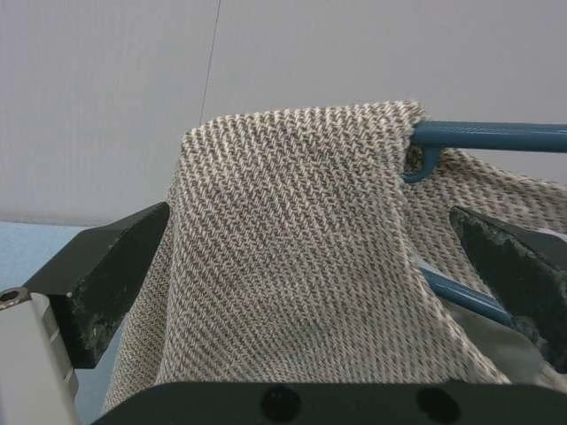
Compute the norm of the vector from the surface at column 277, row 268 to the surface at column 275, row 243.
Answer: about 1.1 cm
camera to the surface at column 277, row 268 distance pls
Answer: about 15.3 cm
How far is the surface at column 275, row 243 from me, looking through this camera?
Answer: about 15.0 cm
